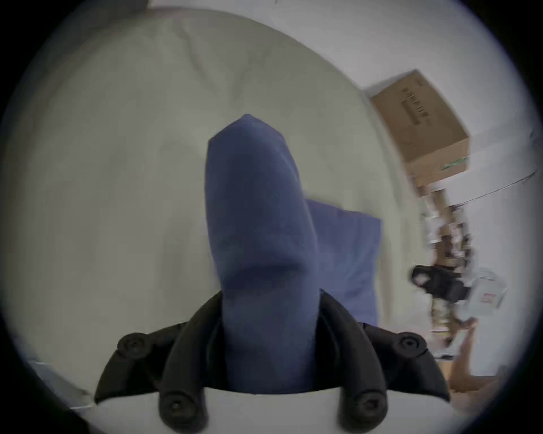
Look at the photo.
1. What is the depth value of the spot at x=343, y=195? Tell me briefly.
Maybe 22.5 cm.
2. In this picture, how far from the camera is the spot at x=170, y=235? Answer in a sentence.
It's 10.8 cm away.
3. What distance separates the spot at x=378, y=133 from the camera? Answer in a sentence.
I'd say 48.3 cm.
